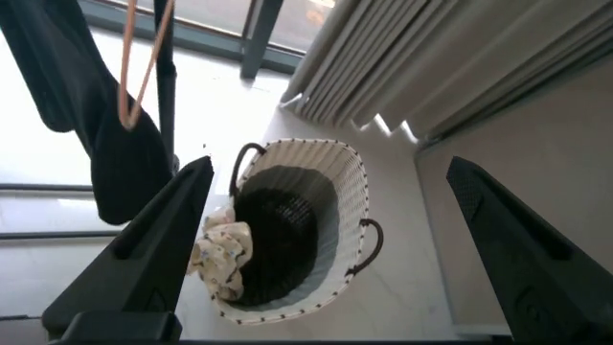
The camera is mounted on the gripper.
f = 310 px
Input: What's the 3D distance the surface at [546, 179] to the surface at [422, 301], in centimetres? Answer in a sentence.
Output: Between the surface at [546, 179] and the surface at [422, 301], the distance is 75.2 centimetres.
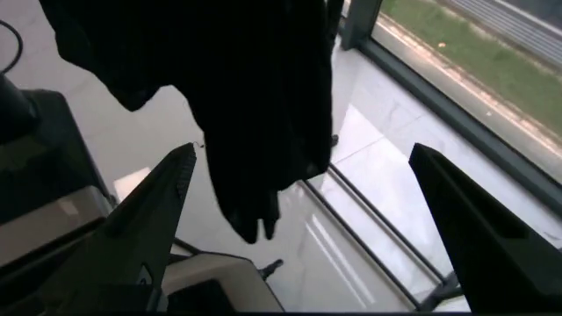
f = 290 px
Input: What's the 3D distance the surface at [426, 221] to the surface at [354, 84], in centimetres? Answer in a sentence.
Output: Between the surface at [426, 221] and the surface at [354, 84], the distance is 62.4 centimetres.
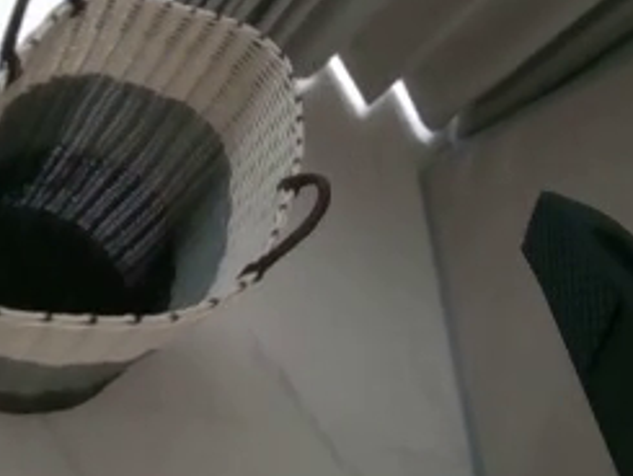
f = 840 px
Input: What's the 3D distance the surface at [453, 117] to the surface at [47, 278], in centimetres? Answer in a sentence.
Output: Between the surface at [453, 117] and the surface at [47, 278], the distance is 96.8 centimetres.
